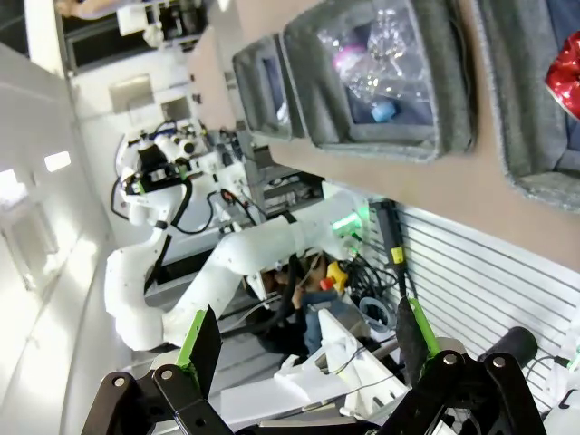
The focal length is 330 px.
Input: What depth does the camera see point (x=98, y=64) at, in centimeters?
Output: ~441.2 cm
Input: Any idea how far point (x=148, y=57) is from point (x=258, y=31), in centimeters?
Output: ~505.1 cm
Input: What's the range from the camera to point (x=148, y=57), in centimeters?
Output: ~467.9 cm
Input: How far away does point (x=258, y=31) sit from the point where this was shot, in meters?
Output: ~0.765 m
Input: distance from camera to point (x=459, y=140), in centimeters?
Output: ~31.8 cm
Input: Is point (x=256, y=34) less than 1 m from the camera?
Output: yes
